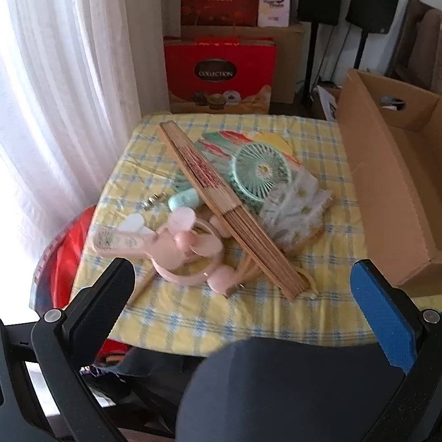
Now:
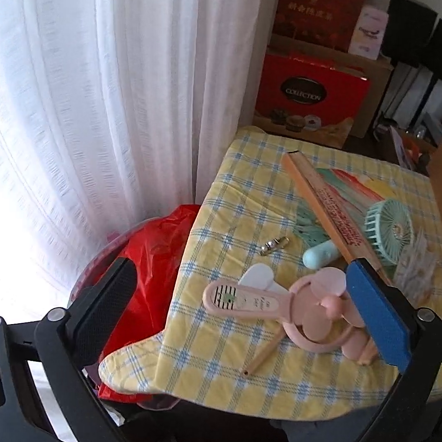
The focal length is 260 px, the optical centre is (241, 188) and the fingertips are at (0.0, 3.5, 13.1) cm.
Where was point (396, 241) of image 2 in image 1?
[261, 180]
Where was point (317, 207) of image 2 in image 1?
[179, 162]
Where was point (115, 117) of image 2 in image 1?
[39, 127]
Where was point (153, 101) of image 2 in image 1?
[63, 108]
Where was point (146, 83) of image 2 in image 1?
[54, 96]
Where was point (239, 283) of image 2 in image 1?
[116, 229]
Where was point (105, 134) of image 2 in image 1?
[31, 140]
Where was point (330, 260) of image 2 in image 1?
[191, 204]
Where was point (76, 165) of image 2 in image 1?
[19, 169]
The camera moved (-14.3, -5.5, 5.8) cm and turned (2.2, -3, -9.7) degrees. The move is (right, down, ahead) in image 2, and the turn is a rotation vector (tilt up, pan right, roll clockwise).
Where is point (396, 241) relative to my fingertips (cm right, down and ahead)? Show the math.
Match in image 1: (261, 180)
Lens distortion: too large to triangulate
Depth by eye ≈ 26.8 cm
Right of the camera ≈ 18.8 cm
Down from the camera ≈ 6.4 cm
From the fingertips = (right, down, depth) - fingertips = (18.8, 6.4, 26.8) - (0.0, 3.5, 13.1) = (18.8, 2.9, 13.7) cm
Between the fingers? no
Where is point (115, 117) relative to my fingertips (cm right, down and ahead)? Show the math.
Match in image 1: (39, 127)
Lens distortion: too large to triangulate
Depth by eye ≈ 29.1 cm
Right of the camera ≈ -15.8 cm
Down from the camera ≈ -9.0 cm
From the fingertips = (right, down, depth) - fingertips = (-15.8, -9.0, 29.1) - (0.0, 3.5, 13.1) = (-15.8, -12.5, 16.0) cm
Between the fingers? no
